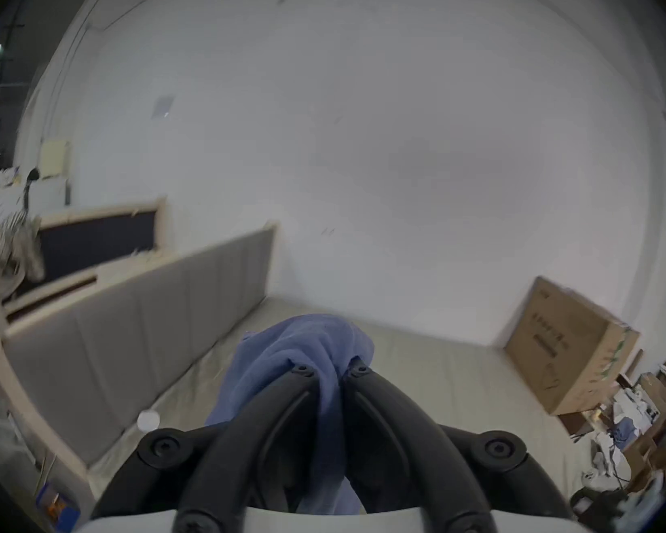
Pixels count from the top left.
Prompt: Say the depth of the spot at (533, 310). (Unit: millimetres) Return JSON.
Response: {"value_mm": 987}

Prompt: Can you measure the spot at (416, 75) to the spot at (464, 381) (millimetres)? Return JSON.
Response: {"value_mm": 1480}

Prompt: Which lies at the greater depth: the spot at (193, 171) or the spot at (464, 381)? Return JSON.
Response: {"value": "spot at (193, 171)"}

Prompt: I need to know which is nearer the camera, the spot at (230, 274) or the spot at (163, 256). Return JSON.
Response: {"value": "spot at (230, 274)"}

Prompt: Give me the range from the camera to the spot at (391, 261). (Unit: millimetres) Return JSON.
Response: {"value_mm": 1132}

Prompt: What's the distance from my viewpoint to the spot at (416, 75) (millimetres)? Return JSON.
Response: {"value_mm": 840}

